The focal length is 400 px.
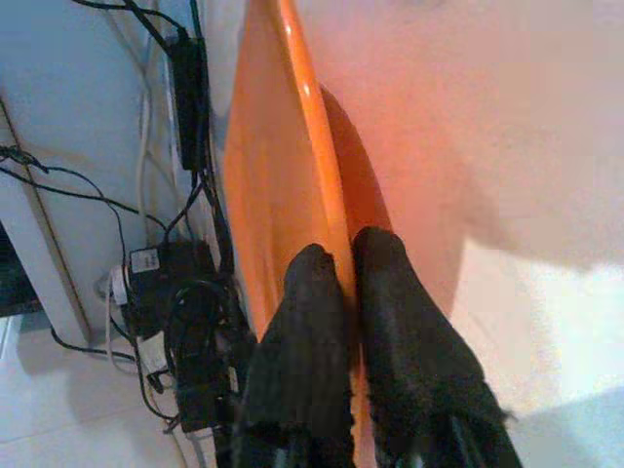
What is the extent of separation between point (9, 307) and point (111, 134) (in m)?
0.38

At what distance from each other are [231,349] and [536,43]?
362 mm

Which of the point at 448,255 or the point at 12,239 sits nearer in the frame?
the point at 448,255

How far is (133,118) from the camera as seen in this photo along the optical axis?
44.4 centimetres

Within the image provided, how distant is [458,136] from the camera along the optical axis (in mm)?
100

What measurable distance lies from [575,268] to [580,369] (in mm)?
22

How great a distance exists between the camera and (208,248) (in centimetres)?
55.0

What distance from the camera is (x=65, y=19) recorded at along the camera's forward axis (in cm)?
36.1

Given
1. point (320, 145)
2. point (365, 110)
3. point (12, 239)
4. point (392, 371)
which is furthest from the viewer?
point (12, 239)

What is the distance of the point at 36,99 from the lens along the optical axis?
1.299 ft

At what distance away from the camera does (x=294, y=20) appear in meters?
0.09

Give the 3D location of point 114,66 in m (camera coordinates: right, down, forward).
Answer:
(-0.209, -0.178, 0.403)

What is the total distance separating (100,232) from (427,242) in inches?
20.71

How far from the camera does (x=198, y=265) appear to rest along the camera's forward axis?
1.733ft

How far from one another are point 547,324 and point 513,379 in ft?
0.07

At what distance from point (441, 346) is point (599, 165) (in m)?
0.04

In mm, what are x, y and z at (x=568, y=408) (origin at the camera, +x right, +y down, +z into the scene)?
(55, 37, 85)

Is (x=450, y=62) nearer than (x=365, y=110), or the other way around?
(x=450, y=62)

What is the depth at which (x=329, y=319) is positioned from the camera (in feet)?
0.23

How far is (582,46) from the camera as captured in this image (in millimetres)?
69

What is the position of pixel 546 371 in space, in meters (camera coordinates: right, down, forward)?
(0.053, 0.031, 0.088)

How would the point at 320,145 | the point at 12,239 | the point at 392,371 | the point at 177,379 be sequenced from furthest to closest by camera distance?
the point at 12,239
the point at 177,379
the point at 320,145
the point at 392,371

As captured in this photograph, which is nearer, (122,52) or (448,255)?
(448,255)
